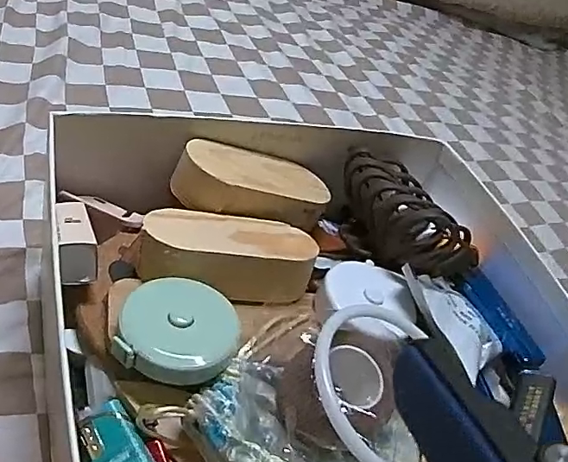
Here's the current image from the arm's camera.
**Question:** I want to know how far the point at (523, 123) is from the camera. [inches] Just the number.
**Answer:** 31.1

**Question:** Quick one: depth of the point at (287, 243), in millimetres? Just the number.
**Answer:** 258

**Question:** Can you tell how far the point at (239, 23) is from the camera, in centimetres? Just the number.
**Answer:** 68.0

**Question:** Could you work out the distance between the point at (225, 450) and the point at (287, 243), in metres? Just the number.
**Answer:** 0.111

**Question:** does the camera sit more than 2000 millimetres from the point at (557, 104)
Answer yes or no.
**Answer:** no

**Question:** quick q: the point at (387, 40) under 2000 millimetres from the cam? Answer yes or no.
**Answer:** yes

